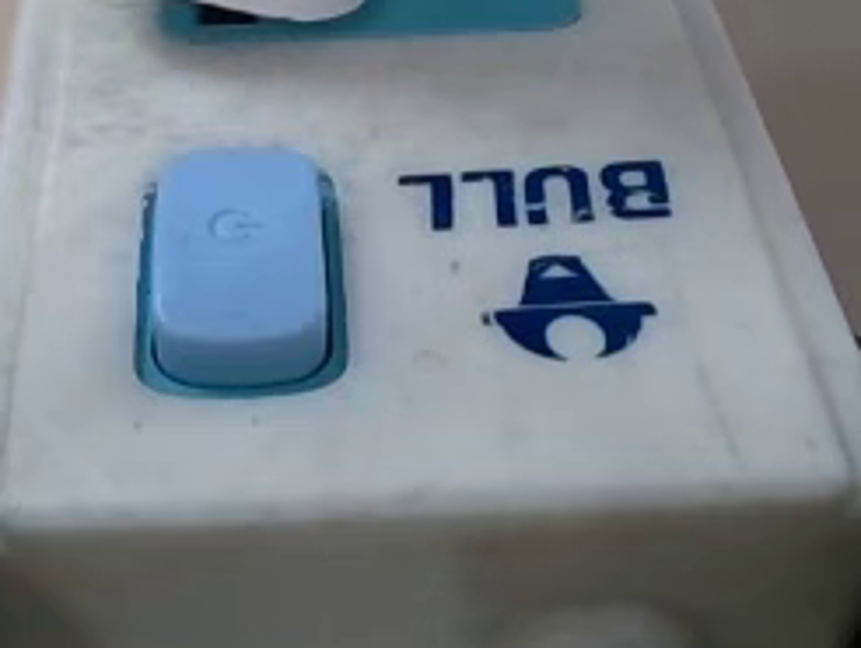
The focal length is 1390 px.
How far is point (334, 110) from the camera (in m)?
0.099
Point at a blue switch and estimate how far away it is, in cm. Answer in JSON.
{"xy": [236, 292], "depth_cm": 8.3}
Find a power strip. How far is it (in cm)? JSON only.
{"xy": [586, 439], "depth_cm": 7.9}
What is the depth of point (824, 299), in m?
0.086
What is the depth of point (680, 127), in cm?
9.7
